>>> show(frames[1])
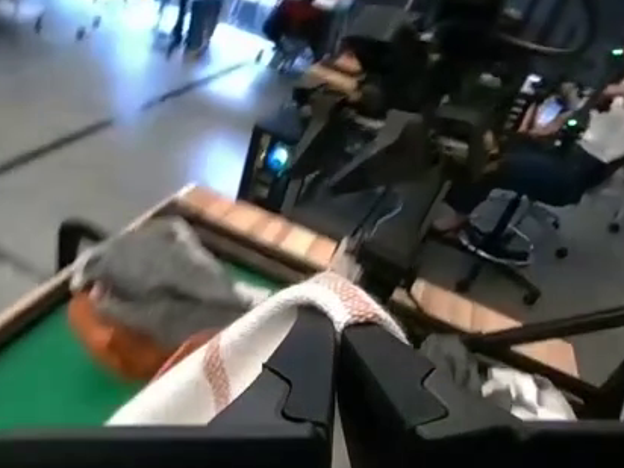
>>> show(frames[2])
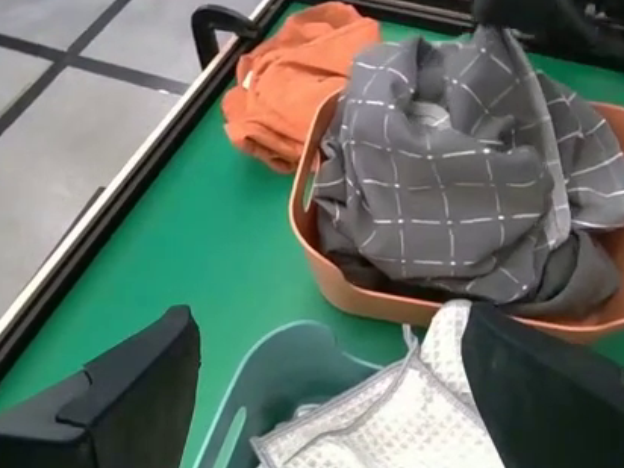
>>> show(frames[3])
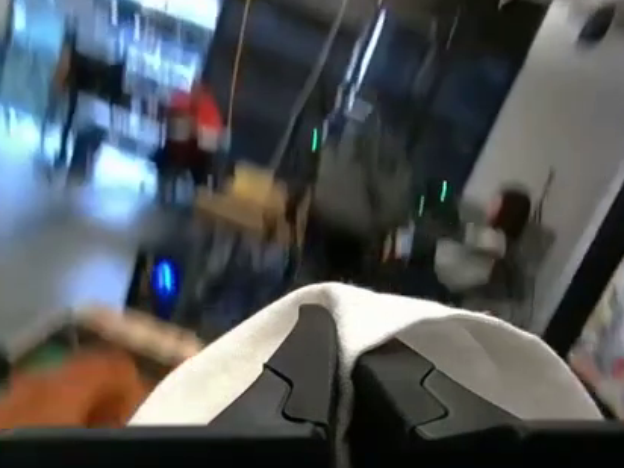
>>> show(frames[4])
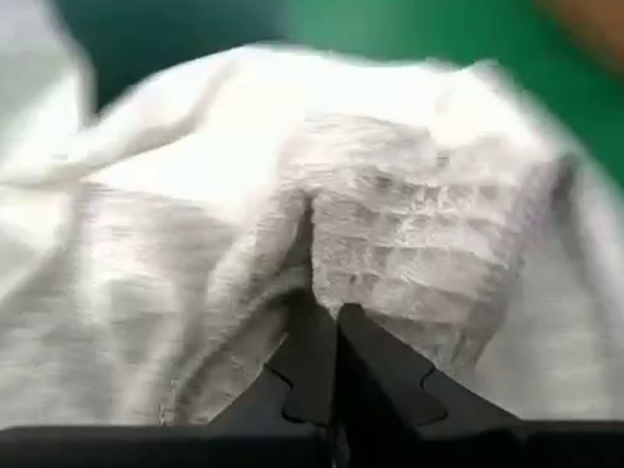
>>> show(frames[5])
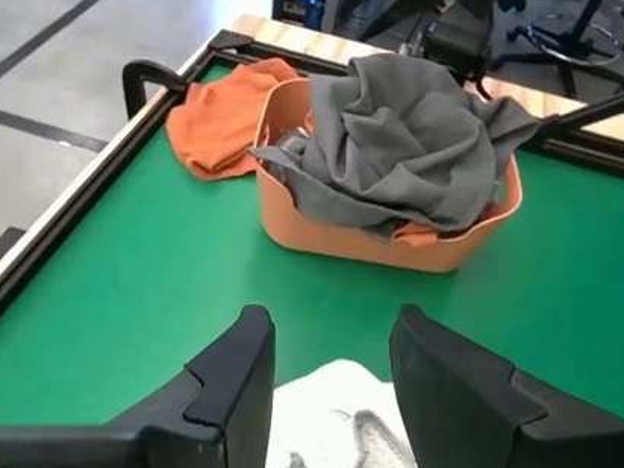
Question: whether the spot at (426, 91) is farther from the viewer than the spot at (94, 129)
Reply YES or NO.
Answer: NO

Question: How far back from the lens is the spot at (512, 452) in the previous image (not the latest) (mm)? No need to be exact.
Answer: Roughly 36 mm from the viewpoint.

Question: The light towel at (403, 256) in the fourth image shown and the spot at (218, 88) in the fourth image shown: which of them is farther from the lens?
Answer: The spot at (218, 88) in the fourth image shown lies farther out.

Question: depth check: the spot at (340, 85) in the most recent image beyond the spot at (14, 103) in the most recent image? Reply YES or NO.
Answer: NO

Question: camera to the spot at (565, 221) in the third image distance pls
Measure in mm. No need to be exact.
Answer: Estimated at 5182 mm.

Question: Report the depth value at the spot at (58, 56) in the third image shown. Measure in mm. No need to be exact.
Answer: Its depth is about 4919 mm.

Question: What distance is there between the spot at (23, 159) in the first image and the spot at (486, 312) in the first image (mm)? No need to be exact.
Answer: 2526 mm or so.

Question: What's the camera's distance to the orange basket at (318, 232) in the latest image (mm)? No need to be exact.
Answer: Maybe 541 mm.

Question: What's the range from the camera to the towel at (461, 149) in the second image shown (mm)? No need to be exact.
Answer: I'd estimate 378 mm.

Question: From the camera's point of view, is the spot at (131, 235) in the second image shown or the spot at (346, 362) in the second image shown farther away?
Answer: The spot at (131, 235) in the second image shown is more distant.

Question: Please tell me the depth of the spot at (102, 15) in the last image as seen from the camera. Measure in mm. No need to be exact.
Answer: The depth is 2563 mm.

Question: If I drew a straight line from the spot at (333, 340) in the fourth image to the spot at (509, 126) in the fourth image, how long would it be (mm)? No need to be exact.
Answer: About 95 mm.

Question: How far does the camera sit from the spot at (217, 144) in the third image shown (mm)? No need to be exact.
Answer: It's 5171 mm away.

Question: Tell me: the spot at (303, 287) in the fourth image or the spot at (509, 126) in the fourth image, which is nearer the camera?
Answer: The spot at (303, 287) in the fourth image is nearer.

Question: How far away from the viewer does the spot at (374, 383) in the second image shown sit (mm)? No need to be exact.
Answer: Estimated at 341 mm.

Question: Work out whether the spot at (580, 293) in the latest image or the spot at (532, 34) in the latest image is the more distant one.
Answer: Farther: the spot at (532, 34) in the latest image

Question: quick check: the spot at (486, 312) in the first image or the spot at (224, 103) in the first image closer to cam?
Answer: It looks like the spot at (486, 312) in the first image is nearer.

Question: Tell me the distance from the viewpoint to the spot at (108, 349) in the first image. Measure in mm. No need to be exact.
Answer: 526 mm from the camera.

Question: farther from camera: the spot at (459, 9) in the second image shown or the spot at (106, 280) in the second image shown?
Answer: The spot at (459, 9) in the second image shown is the more distant one.

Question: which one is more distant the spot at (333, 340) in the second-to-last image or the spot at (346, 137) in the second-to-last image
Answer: The spot at (346, 137) in the second-to-last image, it's more distant.

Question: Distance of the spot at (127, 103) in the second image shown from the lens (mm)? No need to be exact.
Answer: Close to 1926 mm.

